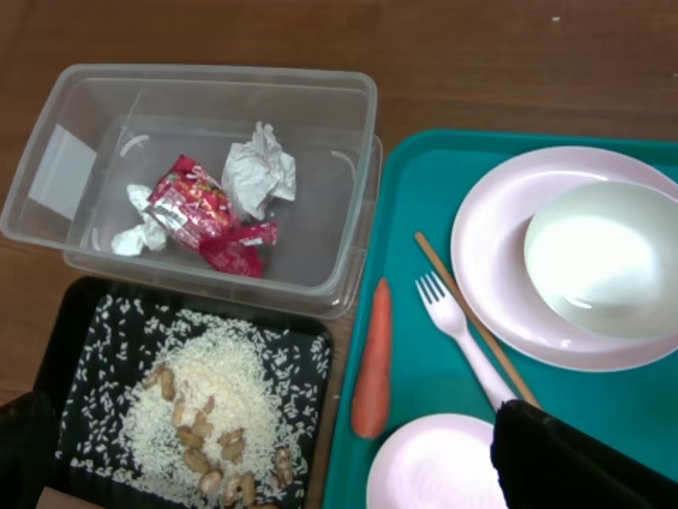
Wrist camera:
Query: Tell the distance of the fingers tips to the black tray at x=79, y=482.
A) 0.25 m B) 0.42 m
Result: B
Query: What is the projected distance from the fingertips to the teal tray at x=650, y=409 along the approach direction?
A) 0.28 m B) 0.18 m
Result: B
Query: How far are the fingers' ends from the white fork?
A) 0.20 m B) 0.52 m C) 0.12 m D) 0.32 m
Result: D
Query: What lateral offset do the fingertips have to make up to be aligned with the orange carrot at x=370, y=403?
A) right: 0.07 m B) left: 0.07 m
Result: A
Query: How much further along its pointing direction must the tool tip go to reach the level of the plate at x=503, y=202?
A) 0.31 m B) 0.15 m
Result: A
